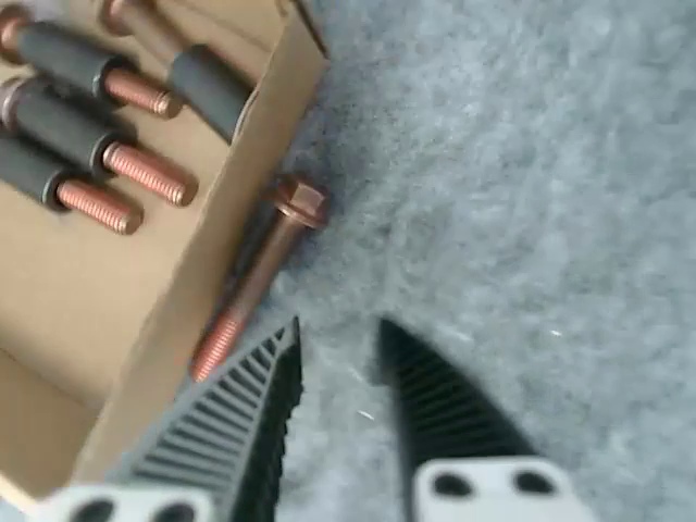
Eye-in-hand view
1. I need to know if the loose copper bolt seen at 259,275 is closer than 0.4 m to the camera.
Yes.
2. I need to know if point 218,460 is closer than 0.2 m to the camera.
Yes.
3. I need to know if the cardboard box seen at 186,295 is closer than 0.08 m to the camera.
No.
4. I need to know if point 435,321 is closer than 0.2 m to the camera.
Yes.
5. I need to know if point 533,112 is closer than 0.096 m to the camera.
No.
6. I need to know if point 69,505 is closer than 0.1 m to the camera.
Yes.
